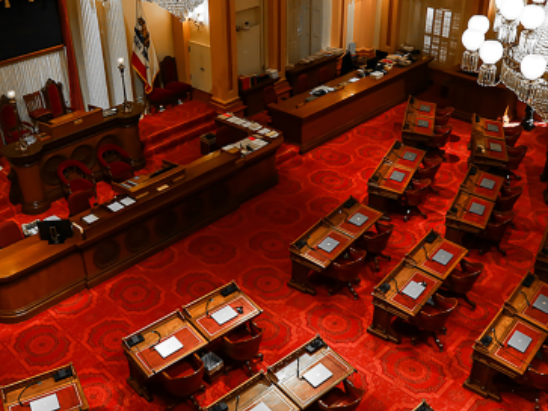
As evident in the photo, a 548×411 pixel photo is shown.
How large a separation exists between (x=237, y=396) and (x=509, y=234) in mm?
5701

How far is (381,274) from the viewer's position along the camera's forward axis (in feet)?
29.9

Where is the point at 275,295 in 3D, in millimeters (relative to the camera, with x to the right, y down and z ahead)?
(16, 1230, 8667)

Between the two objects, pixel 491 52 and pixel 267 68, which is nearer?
pixel 491 52

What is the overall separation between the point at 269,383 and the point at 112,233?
3.48 metres

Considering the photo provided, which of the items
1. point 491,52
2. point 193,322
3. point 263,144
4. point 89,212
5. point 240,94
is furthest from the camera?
point 240,94

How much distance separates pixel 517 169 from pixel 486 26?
6614mm

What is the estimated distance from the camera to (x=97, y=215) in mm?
8735

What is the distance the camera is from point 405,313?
753 cm

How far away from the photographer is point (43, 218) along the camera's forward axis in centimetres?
1016

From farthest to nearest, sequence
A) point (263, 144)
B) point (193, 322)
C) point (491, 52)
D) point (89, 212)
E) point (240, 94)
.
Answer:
point (240, 94)
point (263, 144)
point (89, 212)
point (193, 322)
point (491, 52)

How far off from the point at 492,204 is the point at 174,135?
6115 millimetres

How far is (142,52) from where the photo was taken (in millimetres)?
11949

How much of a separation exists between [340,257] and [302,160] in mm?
3542

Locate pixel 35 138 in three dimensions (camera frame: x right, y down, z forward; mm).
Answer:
(-3939, -1108, 10160)

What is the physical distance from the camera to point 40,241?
27.5 ft

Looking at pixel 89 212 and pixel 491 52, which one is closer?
pixel 491 52

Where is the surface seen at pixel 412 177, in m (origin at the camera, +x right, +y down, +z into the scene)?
(2.32, -0.47, 10.61)

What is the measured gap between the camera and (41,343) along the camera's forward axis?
7872 mm

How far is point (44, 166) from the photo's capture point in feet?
33.5

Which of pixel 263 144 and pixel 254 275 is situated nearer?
pixel 254 275

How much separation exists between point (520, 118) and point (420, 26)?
3.19m

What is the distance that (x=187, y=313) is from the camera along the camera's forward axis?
24.0 ft
